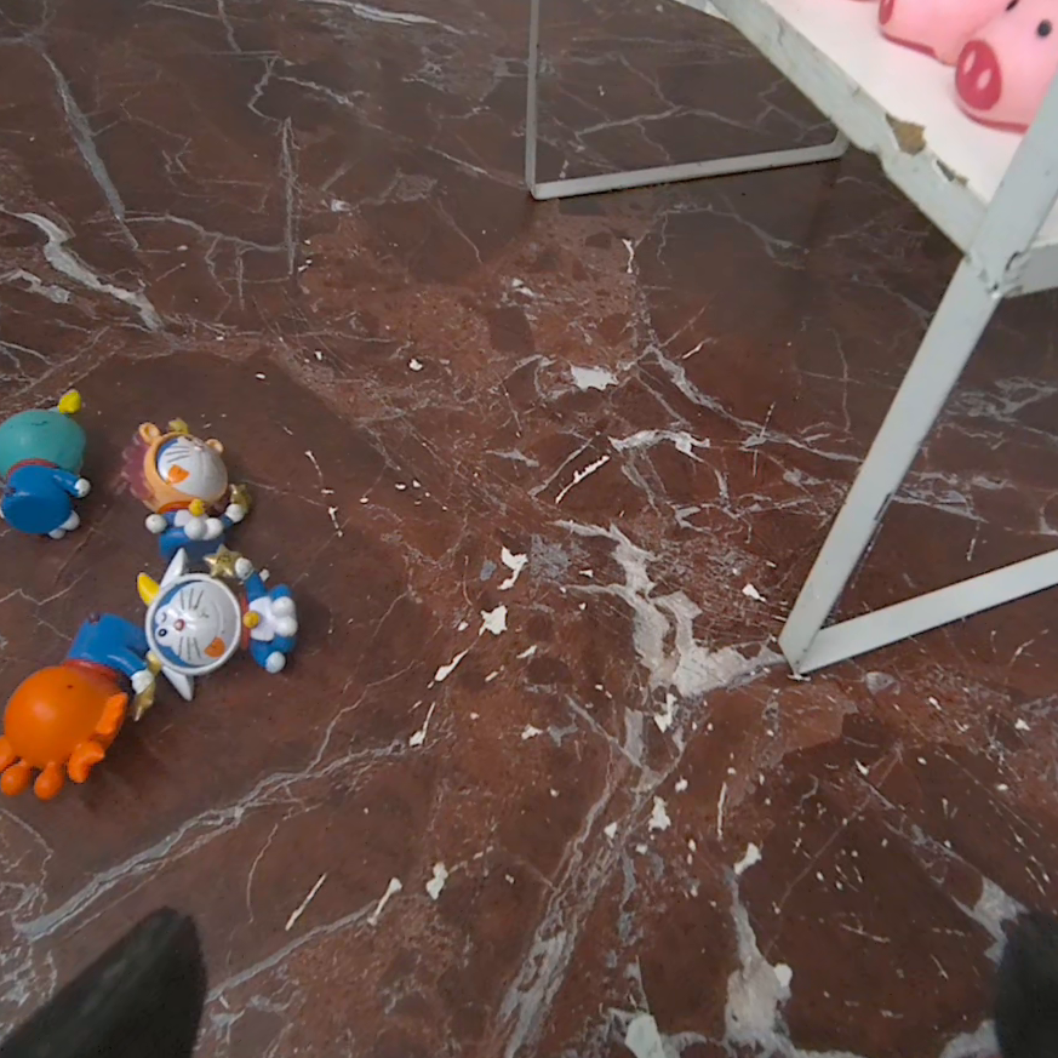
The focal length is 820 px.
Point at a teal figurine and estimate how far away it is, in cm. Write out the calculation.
Pixel: (39, 441)
Endpoints: (31, 410), (46, 535)
Span in the image = √((46 − 31)² + (535 − 410)²) = 126 px
Physical span ≈ 4.3 cm
Depth = focal length × physical span / span in the image = 820 × 4.3 / 126 = 28.0 cm
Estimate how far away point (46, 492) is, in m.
0.278
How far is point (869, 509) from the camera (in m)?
0.222
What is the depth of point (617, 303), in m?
0.403
